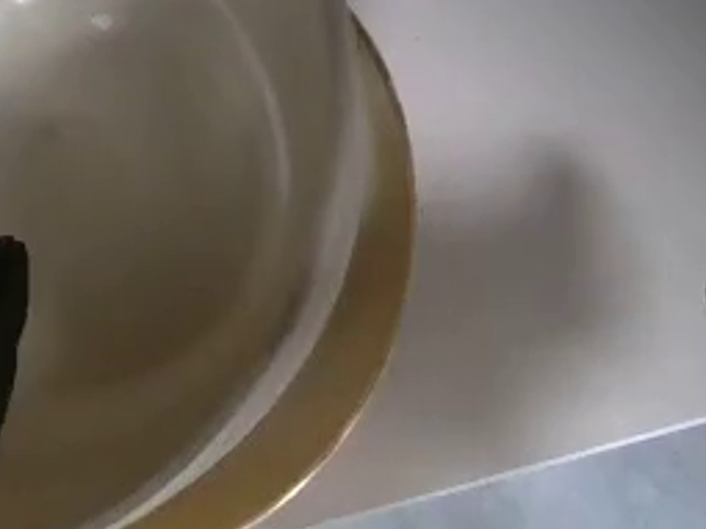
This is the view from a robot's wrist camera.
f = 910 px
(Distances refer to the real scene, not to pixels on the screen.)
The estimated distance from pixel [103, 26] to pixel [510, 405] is 114mm.
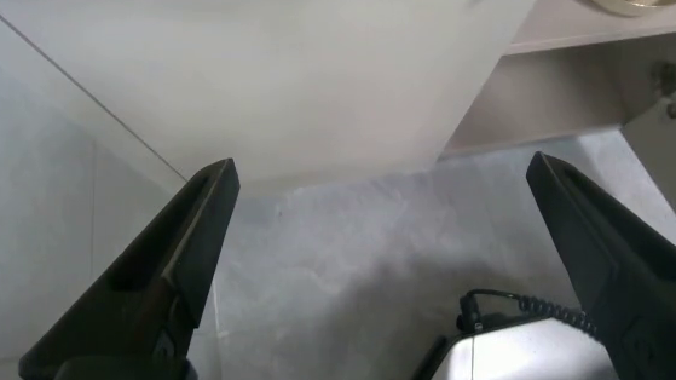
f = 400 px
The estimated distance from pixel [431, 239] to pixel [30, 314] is 623mm.
